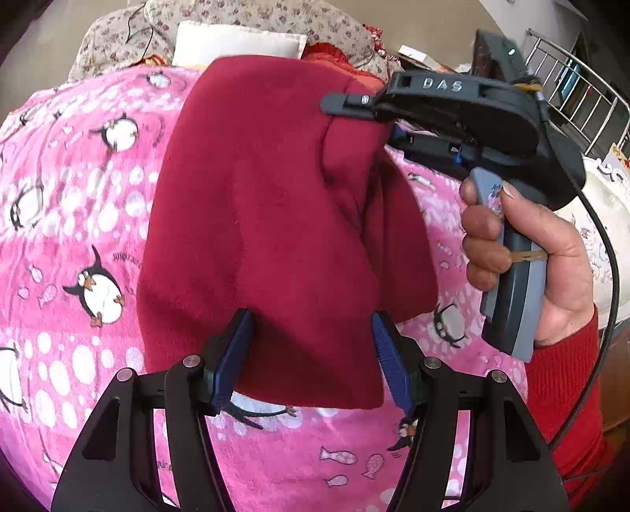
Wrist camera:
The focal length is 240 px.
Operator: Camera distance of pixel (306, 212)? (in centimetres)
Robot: It's 12.7 cm away.
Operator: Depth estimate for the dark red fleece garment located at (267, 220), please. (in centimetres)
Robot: 12.5 cm.
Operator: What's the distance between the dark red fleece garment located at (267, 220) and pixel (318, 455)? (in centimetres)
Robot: Somewhere around 14.2 cm.
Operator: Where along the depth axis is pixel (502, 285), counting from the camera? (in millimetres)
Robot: Estimated at 106 mm.
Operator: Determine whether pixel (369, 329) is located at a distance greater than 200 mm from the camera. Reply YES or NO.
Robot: NO
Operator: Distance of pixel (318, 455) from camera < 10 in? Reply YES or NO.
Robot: YES
